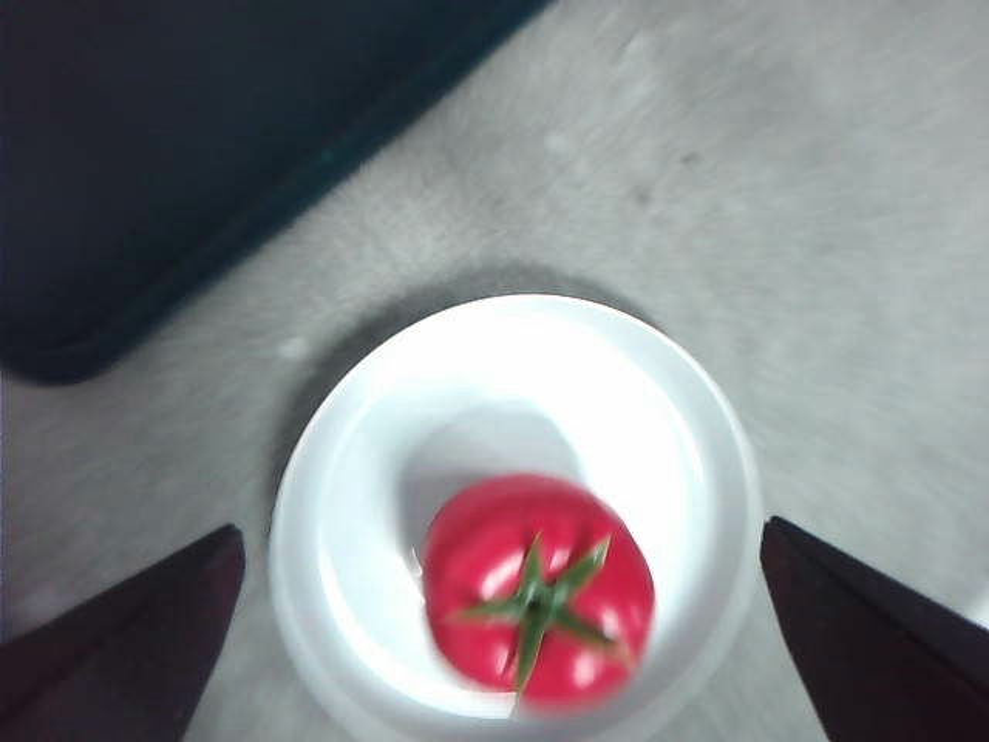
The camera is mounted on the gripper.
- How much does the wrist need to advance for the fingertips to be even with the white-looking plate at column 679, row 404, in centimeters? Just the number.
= 15.3
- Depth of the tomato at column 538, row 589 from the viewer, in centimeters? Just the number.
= 22.3
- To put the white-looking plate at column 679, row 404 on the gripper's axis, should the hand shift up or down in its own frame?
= down
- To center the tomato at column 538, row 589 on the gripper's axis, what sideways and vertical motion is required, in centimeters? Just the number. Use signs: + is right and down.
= [0.9, 7.2]
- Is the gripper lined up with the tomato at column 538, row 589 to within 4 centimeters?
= No
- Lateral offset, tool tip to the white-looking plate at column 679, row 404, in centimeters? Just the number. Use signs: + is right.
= 6.8
